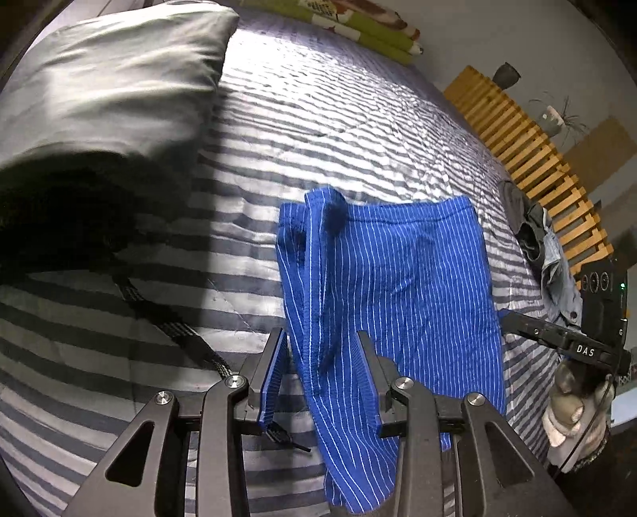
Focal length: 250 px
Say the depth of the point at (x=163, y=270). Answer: around 4.7 inches
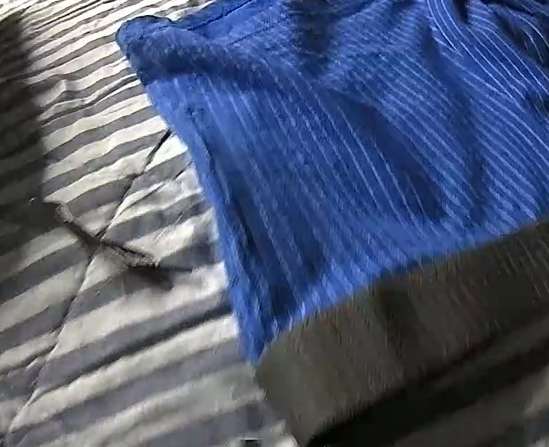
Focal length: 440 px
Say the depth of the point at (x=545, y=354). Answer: around 5.4 inches
